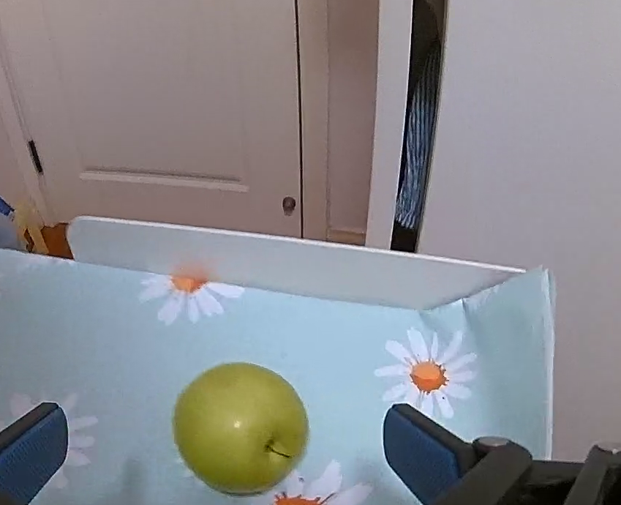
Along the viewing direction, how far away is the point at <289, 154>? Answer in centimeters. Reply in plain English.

127.6 cm or so.

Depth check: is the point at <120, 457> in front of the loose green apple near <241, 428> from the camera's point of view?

no

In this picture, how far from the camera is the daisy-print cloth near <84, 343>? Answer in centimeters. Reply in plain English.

Close to 28.0 cm.

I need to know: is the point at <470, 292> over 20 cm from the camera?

yes

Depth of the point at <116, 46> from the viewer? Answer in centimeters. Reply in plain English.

114.5 cm or so.

